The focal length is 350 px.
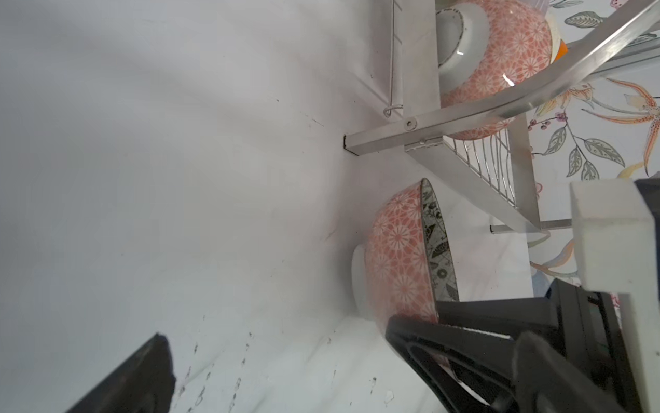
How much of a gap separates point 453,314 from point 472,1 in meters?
0.207

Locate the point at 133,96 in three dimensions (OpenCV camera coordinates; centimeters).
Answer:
(-8.4, -4.5, 14.9)

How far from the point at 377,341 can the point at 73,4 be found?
0.259m

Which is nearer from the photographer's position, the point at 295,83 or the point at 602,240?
the point at 602,240

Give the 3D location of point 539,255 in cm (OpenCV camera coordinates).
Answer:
(48.3, 10.1, 80.4)

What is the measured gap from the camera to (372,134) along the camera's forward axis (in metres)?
0.248

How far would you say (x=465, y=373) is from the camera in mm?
190

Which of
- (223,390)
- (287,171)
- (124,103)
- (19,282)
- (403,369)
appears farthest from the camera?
(403,369)

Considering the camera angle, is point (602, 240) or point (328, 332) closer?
point (602, 240)

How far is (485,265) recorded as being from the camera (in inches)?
19.91

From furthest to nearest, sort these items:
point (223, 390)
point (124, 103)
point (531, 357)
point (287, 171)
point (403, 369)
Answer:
point (403, 369), point (287, 171), point (223, 390), point (124, 103), point (531, 357)

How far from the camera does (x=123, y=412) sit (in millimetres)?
83

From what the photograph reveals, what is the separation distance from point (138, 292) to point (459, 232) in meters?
0.378

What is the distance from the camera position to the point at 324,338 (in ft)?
0.761

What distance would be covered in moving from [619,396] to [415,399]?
191mm

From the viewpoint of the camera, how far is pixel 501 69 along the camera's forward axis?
230 mm

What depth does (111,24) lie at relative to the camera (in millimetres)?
143

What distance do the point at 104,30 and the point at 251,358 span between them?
6.15 inches

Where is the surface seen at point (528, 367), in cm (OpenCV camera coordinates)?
(5.1, 3.8, 9.3)

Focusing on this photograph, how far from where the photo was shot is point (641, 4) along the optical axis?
0.504 ft

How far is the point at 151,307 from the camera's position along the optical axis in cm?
15.3

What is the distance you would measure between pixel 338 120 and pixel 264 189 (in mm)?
91

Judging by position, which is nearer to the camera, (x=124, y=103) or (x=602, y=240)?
(x=602, y=240)
